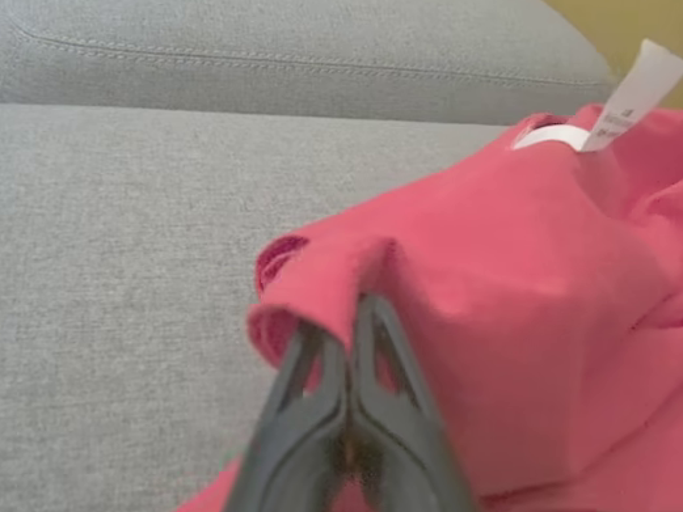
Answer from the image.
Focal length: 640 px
camera proximity pixel <382, 413> vs pixel <677, 451>:
pixel <382, 413>
camera proximity pixel <629, 510> vs pixel <197, 261>:
pixel <629, 510>
camera proximity pixel <515, 355> vs pixel <585, 140>:
pixel <515, 355>
depth reading for pixel <201, 203>:
23.7 centimeters
spatial distance pixel <382, 413> to pixel <201, 203>:
17.2 centimeters
